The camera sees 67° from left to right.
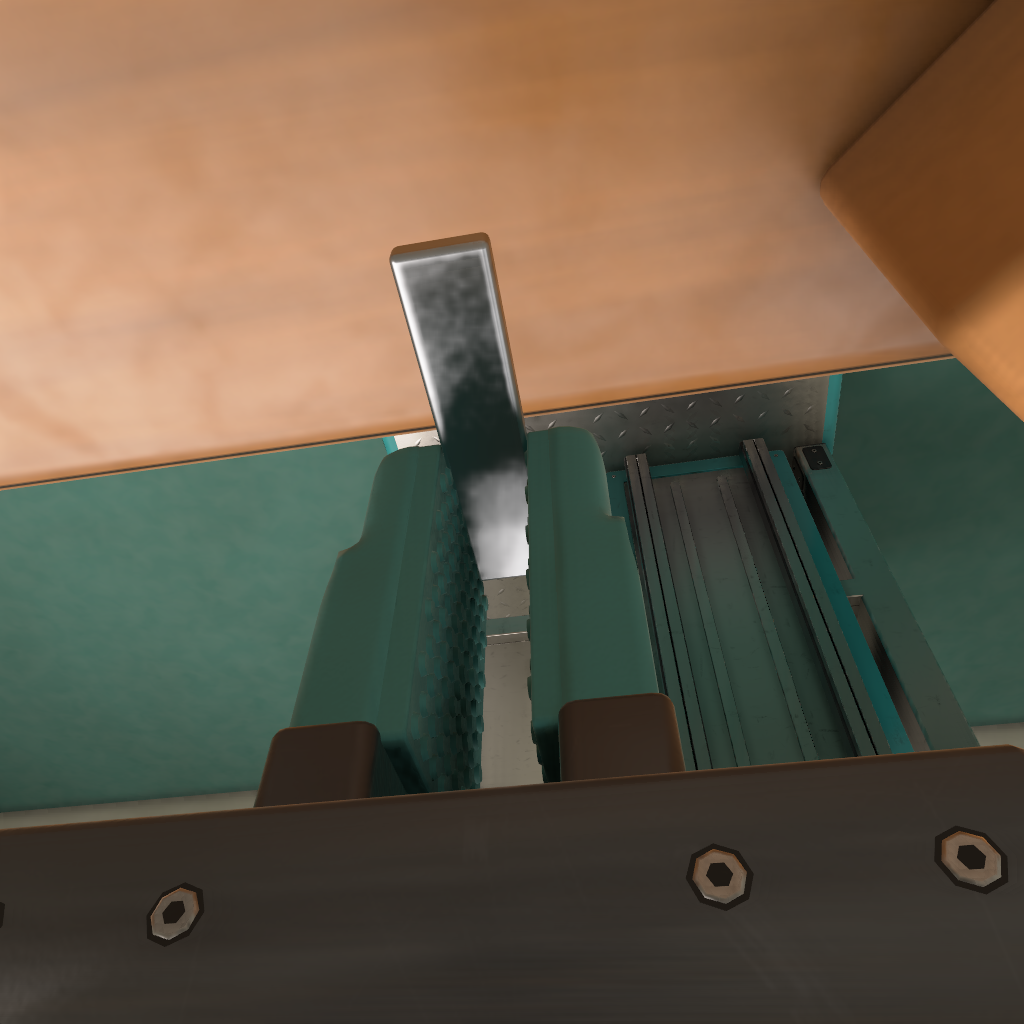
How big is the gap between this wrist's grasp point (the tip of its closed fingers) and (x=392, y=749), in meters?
0.055

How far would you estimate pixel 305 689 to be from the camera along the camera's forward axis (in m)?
0.087

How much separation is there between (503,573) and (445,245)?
0.191 feet

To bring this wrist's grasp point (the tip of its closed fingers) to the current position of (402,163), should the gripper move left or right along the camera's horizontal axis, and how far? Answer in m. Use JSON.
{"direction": "left", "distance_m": 0.022}

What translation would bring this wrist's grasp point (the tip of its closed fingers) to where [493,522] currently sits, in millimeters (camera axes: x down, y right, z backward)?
(-1, -2, 4)

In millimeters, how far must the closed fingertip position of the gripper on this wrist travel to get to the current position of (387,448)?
861

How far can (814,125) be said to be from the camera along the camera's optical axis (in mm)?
161

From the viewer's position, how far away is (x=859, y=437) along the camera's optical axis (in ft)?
3.706

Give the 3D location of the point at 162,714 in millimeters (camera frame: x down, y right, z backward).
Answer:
(412, -712, -1587)

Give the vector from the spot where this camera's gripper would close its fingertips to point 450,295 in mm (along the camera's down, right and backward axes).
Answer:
(-31, -7, 30)

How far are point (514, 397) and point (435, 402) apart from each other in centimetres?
1.1

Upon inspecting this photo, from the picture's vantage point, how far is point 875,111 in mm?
159

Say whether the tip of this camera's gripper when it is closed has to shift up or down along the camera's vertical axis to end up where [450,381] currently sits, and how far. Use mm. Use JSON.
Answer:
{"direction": "up", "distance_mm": 21}

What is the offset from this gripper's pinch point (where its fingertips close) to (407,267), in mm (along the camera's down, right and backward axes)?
(-33, -12, 32)

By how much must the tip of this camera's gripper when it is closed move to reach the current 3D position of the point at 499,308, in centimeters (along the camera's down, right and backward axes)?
(-2.9, 0.0, 2.8)

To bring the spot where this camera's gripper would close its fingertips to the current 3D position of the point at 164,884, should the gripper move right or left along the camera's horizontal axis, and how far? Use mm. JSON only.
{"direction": "left", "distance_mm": 28}

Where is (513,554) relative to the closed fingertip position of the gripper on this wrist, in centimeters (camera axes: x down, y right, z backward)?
(0.5, 0.1, -0.1)

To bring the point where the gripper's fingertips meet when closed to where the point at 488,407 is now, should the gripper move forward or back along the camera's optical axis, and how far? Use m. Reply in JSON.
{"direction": "back", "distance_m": 0.019}

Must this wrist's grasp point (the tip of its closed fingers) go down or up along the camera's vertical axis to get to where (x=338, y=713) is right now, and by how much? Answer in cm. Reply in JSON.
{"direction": "down", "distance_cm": 1.9}
